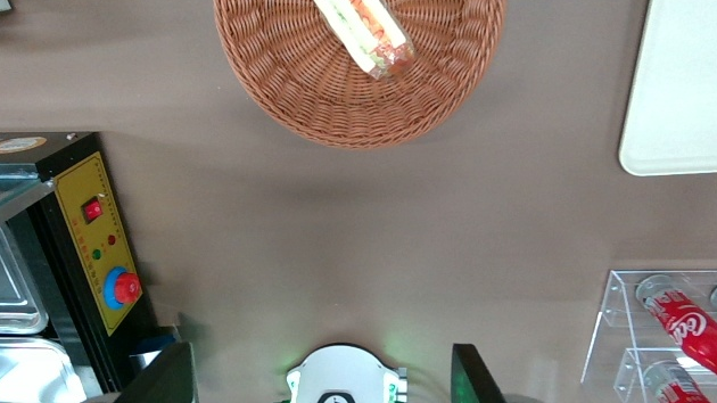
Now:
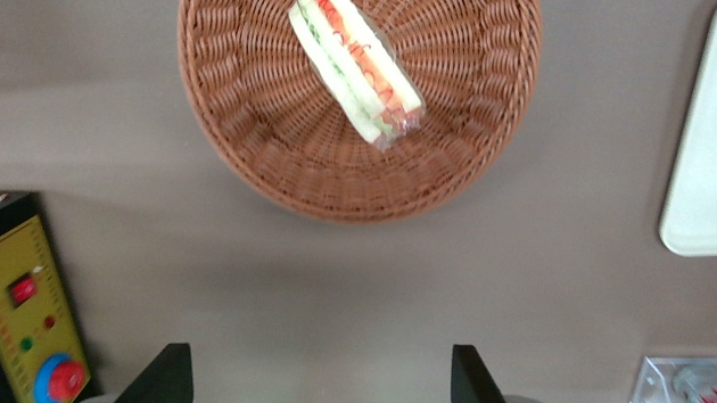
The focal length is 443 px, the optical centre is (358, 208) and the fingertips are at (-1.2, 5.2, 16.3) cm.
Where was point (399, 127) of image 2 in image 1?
[388, 59]
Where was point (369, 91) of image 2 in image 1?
[365, 32]
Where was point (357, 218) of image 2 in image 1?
[361, 143]
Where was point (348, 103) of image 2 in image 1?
[350, 42]
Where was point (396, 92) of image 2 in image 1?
[386, 32]
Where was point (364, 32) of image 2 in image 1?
out of view
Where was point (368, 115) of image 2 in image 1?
[365, 51]
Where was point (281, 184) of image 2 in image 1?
[298, 117]
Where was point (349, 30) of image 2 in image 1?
out of view
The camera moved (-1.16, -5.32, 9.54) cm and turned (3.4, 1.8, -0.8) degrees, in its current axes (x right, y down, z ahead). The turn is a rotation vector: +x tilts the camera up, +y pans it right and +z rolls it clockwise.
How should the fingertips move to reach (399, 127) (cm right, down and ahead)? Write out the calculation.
Match in image 1: (388, 59)
Lens distortion: small
Without the rotation = (388, 59) rotated by (-3.4, -1.8, 0.8) degrees = (375, 88)
Parallax in y = 88 - 127 = -39 px
Pixels from centre = 88 - 208 = -120 px
Depth = (focal length · move down - pixels from centre · move ahead) / parallax = (443 · (-5.32) - (-120) · 9.54) / (-39) = (-2356.76 - (-1144.8)) / (-39) = -1211.96 / (-39) = 31.1 cm
Right of the camera = (x - centre x) · depth / focal length = (399 - 358) · 31.1 / 443 = 2.9 cm
Down from the camera = (y - centre y) · depth / focal length = (127 - 208) · 31.1 / 443 = -5.7 cm
From the fingertips = (right, down, depth) - fingertips = (2.9, -5.7, 31.1) - (-1.2, 5.2, 16.3) = (4.1, -10.9, 14.8) cm
If I closed now, would that point be between the fingertips? no
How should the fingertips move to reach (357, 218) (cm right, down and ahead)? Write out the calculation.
Match in image 1: (361, 143)
Lens distortion: small
Without the rotation = (361, 143) rotated by (-3.4, -1.8, 0.8) degrees = (348, 170)
Parallax in y = 170 - 218 = -48 px
Pixels from centre = 170 - 208 = -38 px
Depth = (focal length · move down - pixels from centre · move ahead) / parallax = (443 · (-5.32) - (-38) · 9.54) / (-48) = (-2356.76 - (-362.52)) / (-48) = -1994.24 / (-48) = 41.5 cm
Right of the camera = (x - centre x) · depth / focal length = (357 - 358) · 41.5 / 443 = -0.1 cm
Down from the camera = (y - centre y) · depth / focal length = (218 - 208) · 41.5 / 443 = 0.9 cm
From the fingertips = (right, down, depth) - fingertips = (-0.1, 0.9, 41.5) - (-1.2, 5.2, 16.3) = (1.1, -4.3, 25.2) cm
If I closed now, would that point be between the fingertips? no
